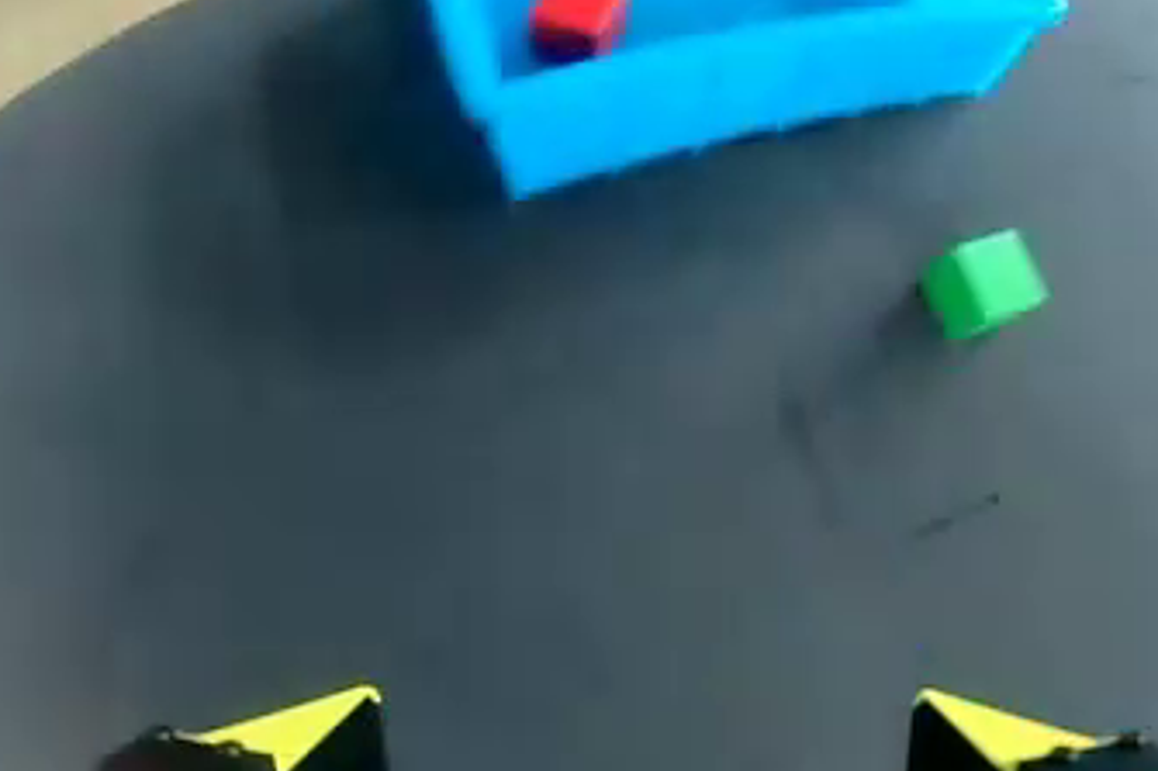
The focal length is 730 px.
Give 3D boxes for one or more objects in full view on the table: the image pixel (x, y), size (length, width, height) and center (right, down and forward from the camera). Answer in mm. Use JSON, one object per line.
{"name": "green cube", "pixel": [979, 285], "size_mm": [36, 31, 29], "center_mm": [146, -37, 238]}

